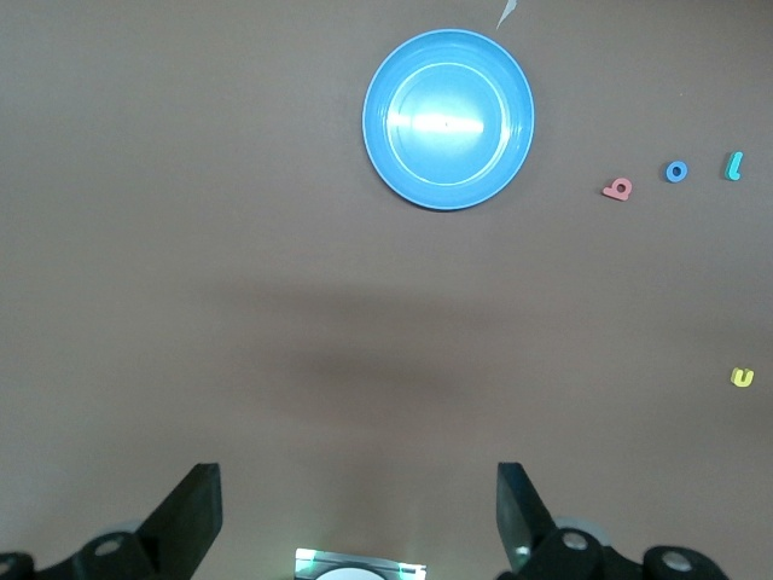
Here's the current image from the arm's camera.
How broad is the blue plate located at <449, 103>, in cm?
about 19.5 centimeters
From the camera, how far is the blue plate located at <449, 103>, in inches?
about 21.5 inches
